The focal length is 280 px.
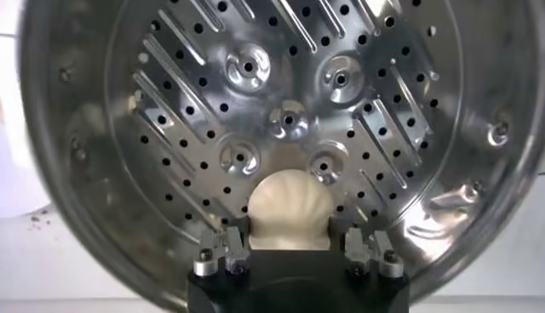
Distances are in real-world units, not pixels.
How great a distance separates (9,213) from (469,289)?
0.737 meters

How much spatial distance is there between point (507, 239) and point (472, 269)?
76mm

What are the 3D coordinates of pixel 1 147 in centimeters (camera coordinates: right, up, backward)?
(-34.8, 1.6, -35.6)

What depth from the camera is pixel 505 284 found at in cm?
50.0

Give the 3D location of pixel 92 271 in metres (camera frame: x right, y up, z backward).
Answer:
(-0.288, -0.176, -0.440)

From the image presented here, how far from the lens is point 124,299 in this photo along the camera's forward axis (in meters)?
0.461

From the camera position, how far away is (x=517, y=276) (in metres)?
0.495

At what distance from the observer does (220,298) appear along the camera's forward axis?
131 millimetres

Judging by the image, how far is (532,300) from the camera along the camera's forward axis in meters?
0.500

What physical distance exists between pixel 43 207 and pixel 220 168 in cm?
29.9

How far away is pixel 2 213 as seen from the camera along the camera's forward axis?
1.258 ft

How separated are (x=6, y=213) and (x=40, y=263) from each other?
95 millimetres

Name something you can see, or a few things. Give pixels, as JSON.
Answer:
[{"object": "baozi", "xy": [289, 207]}]

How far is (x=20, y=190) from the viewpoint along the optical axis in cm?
37.5

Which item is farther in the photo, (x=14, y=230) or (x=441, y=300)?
(x=441, y=300)

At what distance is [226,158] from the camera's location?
268 mm

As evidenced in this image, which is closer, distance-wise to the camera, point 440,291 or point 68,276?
point 68,276
